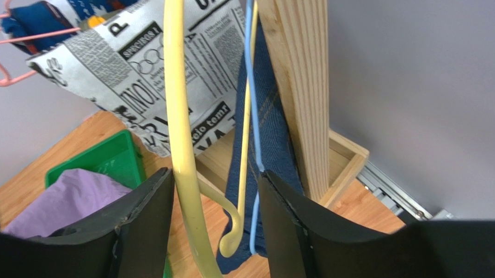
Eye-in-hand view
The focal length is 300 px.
Find: distance between gripper tips and the denim seen at (273, 148). Answer: 5.0 inches.
